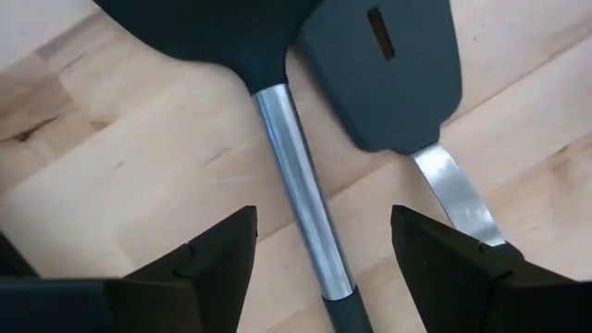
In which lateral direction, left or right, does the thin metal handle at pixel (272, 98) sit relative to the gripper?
left
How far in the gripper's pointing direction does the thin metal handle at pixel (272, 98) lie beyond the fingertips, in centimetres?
around 5.4 cm
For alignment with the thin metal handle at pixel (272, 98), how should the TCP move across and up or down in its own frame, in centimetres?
left: 2.3 cm, up: 3.8 cm
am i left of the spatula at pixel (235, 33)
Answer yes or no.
no
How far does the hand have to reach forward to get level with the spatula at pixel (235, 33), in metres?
around 0.063 m
